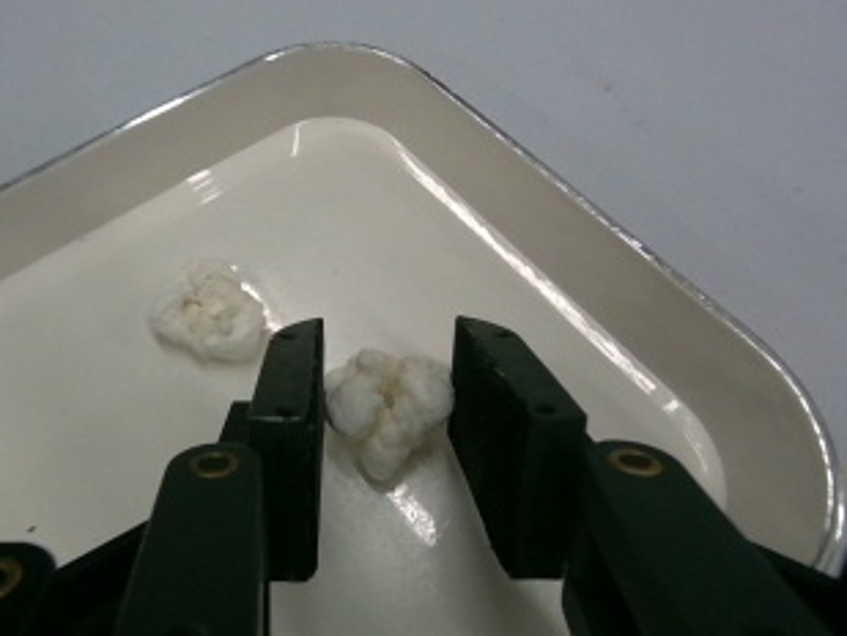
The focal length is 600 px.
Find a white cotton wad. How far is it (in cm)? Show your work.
Position in the image: (390, 393)
Opposite edges: (343, 436), (442, 367)
Span in the image = √((442 - 343)² + (436 - 367)²) = 121 px
Real span ≈ 2.2 cm
Distance from the camera = focal length × real span / span in the image = 600 × 2.2 / 121 = 10.9 cm
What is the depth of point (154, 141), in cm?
14.3
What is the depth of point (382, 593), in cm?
10.1
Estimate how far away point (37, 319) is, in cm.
13.4
